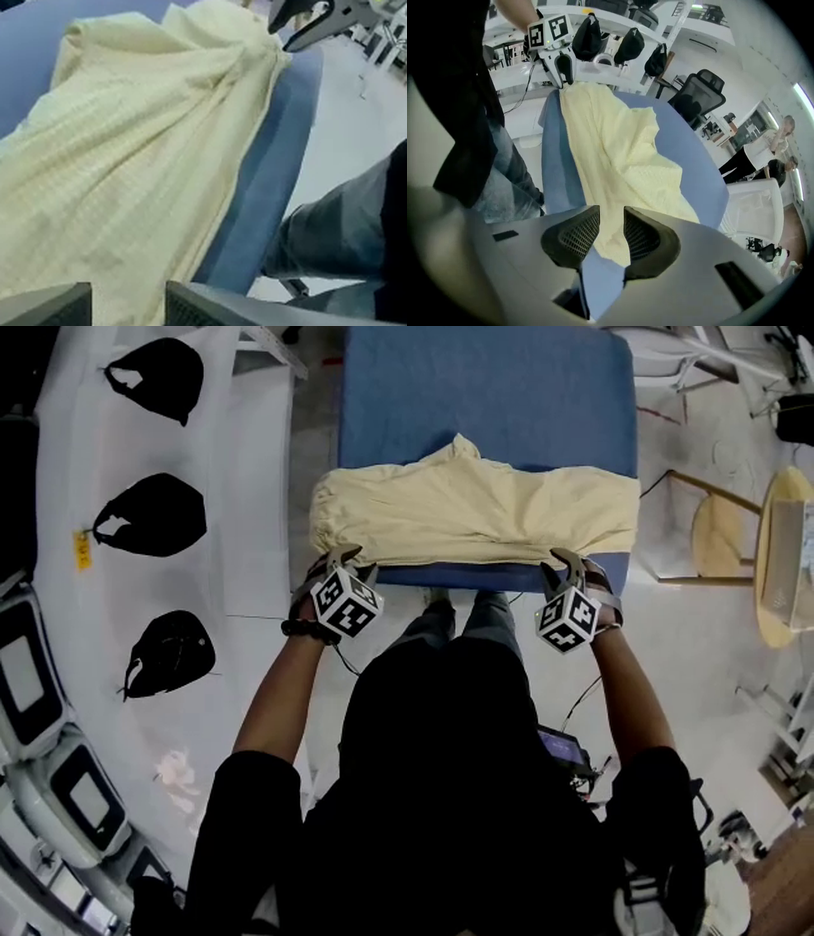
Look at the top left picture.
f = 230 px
(1) Need to know the nearer one: pixel <121, 207> or pixel <170, 151>.
Solution: Between pixel <121, 207> and pixel <170, 151>, the one that comes first in depth is pixel <121, 207>.
(2) Need to know the nearer one: pixel <285, 47> or pixel <100, 6>.
Solution: Between pixel <285, 47> and pixel <100, 6>, the one that comes first in depth is pixel <285, 47>.
(3) Need to know the nearer one: pixel <243, 92> or pixel <183, 213>.
Solution: Between pixel <243, 92> and pixel <183, 213>, the one that comes first in depth is pixel <183, 213>.
(4) Could you estimate how far pixel <57, 314> is from the camera (millimeters)?
Solution: The range from the camera to pixel <57, 314> is 64 mm.
